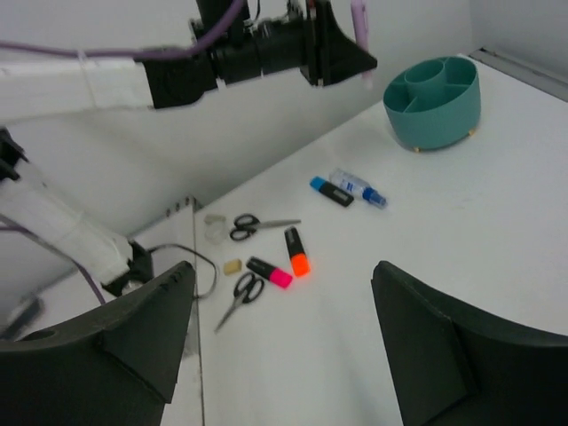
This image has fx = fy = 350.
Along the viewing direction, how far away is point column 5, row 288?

38 inches.

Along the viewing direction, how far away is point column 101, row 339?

3 inches.

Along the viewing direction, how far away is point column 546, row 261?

16 inches.

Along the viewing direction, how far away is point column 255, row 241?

26 inches.

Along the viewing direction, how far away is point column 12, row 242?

34 inches.

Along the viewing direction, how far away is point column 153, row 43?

27 inches.

